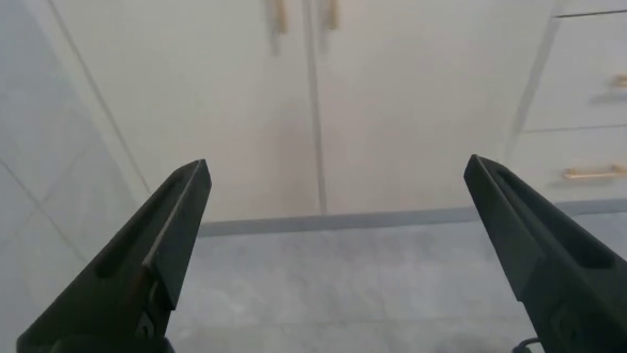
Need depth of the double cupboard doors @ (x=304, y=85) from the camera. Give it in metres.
The depth is 0.59 metres.
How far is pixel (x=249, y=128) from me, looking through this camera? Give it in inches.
About 25 inches.
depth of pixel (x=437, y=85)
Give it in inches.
Maybe 23 inches.
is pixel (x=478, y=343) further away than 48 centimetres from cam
Yep
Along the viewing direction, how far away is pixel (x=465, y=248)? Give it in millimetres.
Estimated at 832 millimetres.
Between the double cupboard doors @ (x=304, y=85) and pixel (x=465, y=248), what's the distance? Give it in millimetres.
Just about 556 millimetres.
